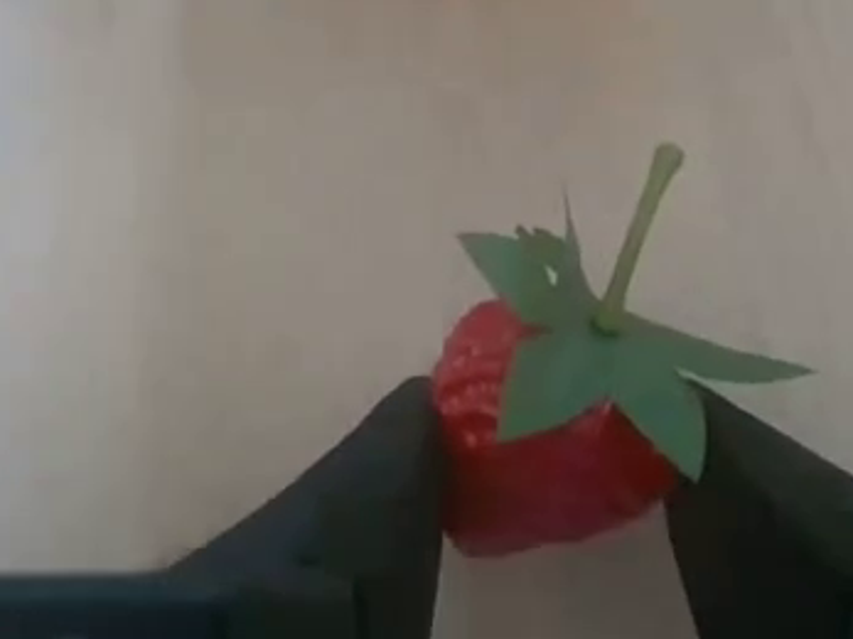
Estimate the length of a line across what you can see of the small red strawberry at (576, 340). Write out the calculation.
Physical span ≈ 3.8 cm
Edge pixels: (527, 231), (651, 504)
Span in pixels = √((651 - 527)² + (504 - 231)²) = 300 px
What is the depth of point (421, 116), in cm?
13.2
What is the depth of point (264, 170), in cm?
13.2
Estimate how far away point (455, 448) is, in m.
0.092
